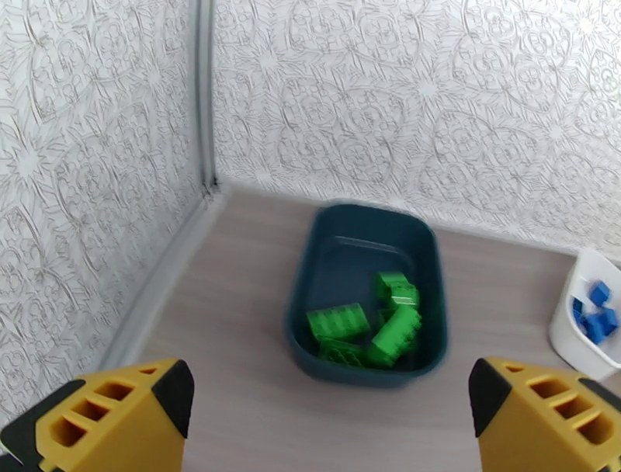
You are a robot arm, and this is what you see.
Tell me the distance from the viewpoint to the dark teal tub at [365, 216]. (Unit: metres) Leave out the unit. 0.442
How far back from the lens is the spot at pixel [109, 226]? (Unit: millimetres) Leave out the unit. 341
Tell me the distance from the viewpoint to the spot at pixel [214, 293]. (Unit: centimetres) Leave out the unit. 38.4
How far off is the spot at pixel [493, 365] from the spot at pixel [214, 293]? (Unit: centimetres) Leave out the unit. 35.7
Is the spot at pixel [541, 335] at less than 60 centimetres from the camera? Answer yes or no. Yes
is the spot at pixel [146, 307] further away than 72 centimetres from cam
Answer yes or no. No
